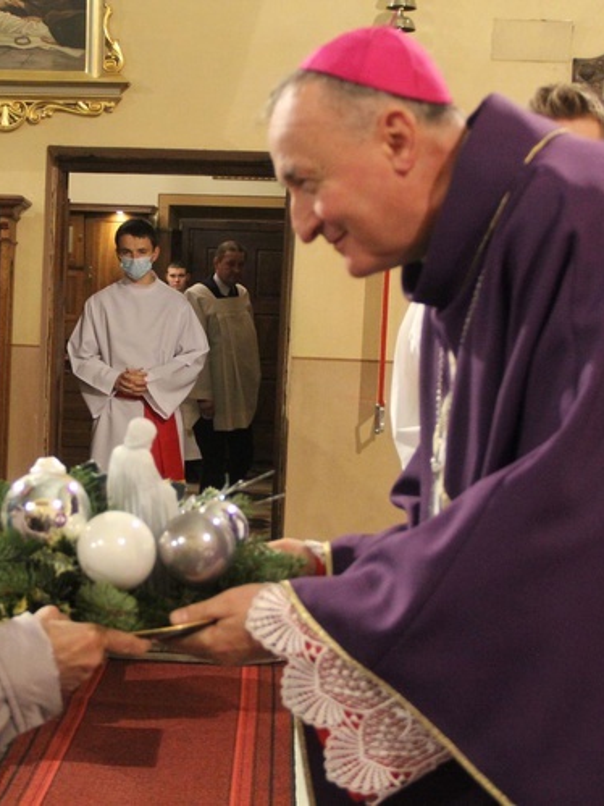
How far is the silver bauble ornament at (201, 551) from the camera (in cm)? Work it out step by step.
Endpoints: (157, 547), (235, 547)
Real size ≈ 10.5 cm
Size in pixels = 235 − 157 = 78 px
Focal length ≈ 1130 px
Distance = focal length × real size ÷ size in pixels = 1130 × 10.5 ÷ 78 = 152.1 cm
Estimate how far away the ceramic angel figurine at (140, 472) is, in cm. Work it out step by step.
Endpoints: (125, 429), (159, 537)
Real size ≈ 16.4 cm
Size in pixels = √((159 − 125)² + (537 − 429)²) = 113 px
Distance = focal length × real size ÷ size in pixels = 1130 × 16.4 ÷ 113 = 164.0 cm
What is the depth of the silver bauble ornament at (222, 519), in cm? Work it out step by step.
Endpoints: (205, 499), (247, 539)
Real size ≈ 8.3 cm
Size in pixels = √((247 − 205)² + (539 − 499)²) = 58 px
Distance = focal length × real size ÷ size in pixels = 1130 × 8.3 ÷ 58 = 161.7 cm
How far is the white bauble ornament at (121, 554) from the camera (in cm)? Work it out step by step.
Endpoints: (75, 549), (156, 549)
Real size ≈ 10.7 cm
Size in pixels = 156 − 75 = 81 px
Distance = focal length × real size ÷ size in pixels = 1130 × 10.7 ÷ 81 = 149.3 cm
